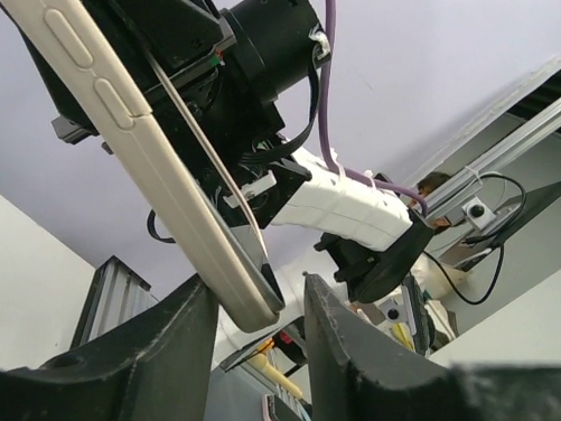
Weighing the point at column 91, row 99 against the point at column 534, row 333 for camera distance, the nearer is the point at column 91, row 99.
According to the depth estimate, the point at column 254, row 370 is 38 in from the camera.
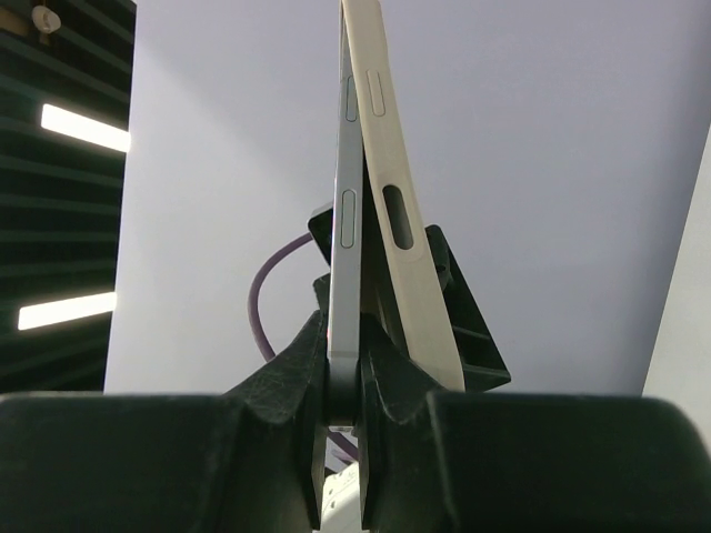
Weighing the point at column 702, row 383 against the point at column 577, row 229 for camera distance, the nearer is the point at column 702, row 383.
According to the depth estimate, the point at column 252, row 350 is 31 in from the camera.
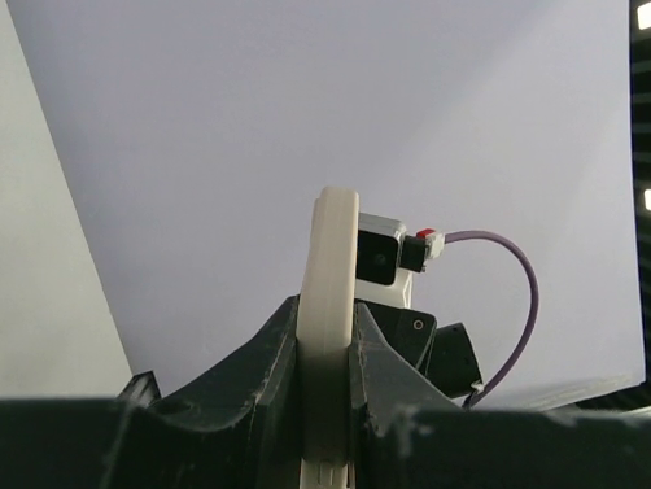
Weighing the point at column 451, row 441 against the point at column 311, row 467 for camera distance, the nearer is the point at column 451, row 441.
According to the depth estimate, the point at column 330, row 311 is 5 in from the camera.
